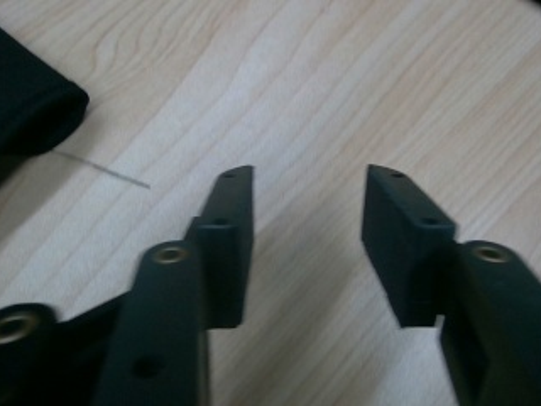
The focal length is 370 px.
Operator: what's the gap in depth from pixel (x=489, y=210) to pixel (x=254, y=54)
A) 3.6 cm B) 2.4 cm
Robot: B
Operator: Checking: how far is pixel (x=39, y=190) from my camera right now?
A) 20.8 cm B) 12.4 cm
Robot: B
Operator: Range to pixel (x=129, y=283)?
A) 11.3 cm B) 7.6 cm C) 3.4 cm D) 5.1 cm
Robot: A
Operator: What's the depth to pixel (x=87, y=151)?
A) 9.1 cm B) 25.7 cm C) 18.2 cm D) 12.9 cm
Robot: D
